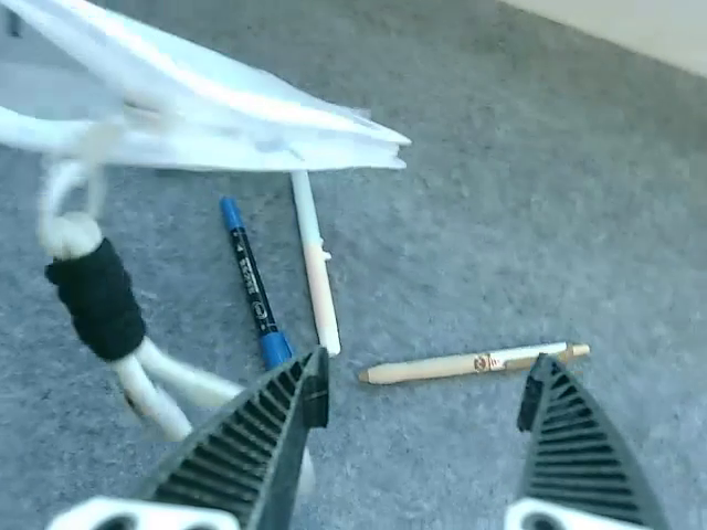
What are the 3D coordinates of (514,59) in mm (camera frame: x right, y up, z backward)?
(123, 171, -413)

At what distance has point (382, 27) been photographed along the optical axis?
0.409m

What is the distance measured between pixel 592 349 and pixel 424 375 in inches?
4.50

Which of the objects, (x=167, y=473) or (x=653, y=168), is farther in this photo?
(x=653, y=168)

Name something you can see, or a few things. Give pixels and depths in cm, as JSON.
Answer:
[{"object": "blue pen", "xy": [249, 283], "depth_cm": 30.0}, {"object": "white pen", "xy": [313, 265], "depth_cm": 30.8}, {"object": "beige pen", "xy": [475, 361], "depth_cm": 29.7}]

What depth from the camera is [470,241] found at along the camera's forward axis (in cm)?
34.1

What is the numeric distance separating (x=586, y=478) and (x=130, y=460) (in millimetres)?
244

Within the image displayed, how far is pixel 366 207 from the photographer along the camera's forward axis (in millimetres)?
340

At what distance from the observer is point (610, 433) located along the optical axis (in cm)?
9.2

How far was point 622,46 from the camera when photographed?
44.0 cm

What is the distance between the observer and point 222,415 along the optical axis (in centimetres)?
9.9

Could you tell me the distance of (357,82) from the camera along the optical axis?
0.382 meters

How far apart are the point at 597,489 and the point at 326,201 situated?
27.7 cm

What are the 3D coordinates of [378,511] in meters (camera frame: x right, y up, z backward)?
(0.007, -0.130, -0.263)

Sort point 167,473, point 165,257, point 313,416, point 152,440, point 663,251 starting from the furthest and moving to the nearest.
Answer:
point 663,251
point 165,257
point 152,440
point 313,416
point 167,473

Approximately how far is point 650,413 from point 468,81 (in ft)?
0.887

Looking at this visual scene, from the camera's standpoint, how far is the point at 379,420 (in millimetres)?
284

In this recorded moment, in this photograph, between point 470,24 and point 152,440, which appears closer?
point 152,440
